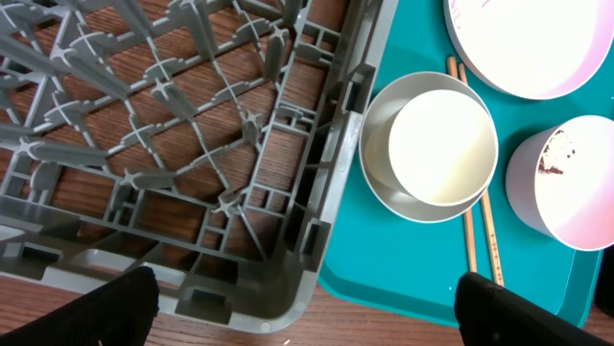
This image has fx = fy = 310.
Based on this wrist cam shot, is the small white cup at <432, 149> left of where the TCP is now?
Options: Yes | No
No
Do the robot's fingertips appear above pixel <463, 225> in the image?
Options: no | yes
no
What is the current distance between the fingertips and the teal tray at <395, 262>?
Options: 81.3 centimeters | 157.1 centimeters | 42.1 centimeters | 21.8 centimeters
21.8 centimeters
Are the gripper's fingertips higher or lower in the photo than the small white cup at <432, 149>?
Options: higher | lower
lower
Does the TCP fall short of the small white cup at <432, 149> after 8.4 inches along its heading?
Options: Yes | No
No
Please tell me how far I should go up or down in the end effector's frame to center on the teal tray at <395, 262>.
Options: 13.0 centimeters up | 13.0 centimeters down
13.0 centimeters down
